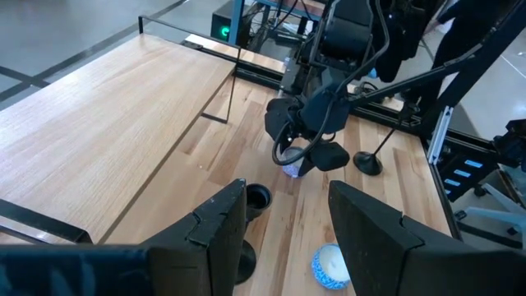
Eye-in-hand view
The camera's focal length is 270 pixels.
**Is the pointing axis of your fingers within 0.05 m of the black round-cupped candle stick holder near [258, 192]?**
no

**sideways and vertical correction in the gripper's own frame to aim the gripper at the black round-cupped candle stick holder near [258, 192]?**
left by 17 mm, down by 85 mm

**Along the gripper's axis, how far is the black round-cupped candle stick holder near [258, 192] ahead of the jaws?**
around 156 mm

